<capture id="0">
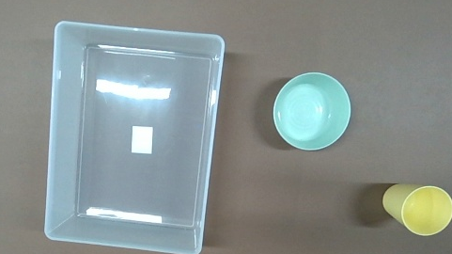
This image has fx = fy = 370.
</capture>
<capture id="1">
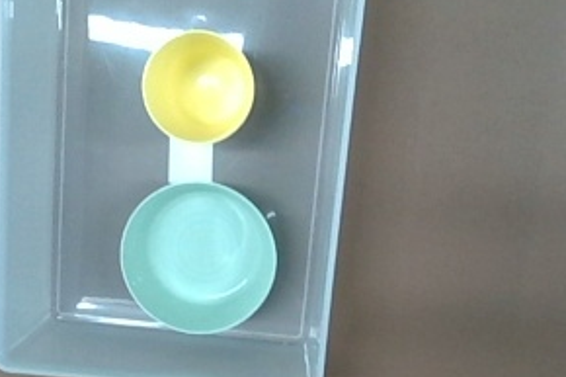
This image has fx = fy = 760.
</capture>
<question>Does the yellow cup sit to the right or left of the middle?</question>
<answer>left</answer>
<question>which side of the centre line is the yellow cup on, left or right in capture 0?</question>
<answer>right</answer>
